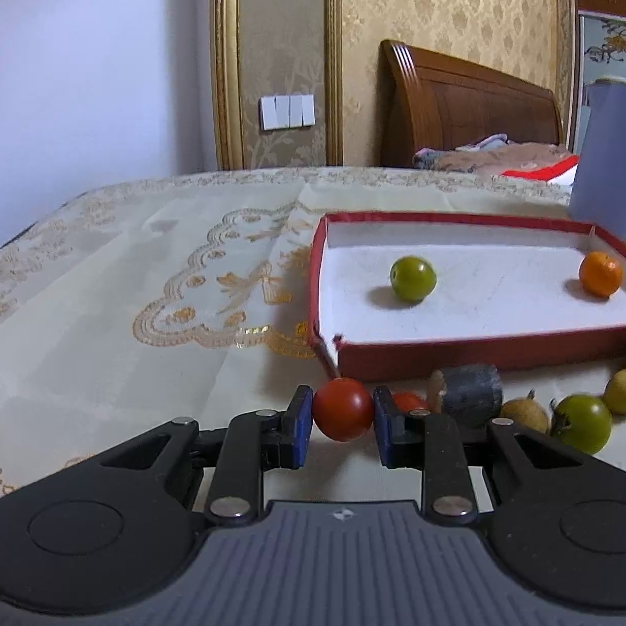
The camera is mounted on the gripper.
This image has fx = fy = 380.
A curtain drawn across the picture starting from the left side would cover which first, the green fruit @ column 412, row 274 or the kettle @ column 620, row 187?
The green fruit.
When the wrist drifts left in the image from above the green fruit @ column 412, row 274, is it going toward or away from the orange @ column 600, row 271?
Away from.
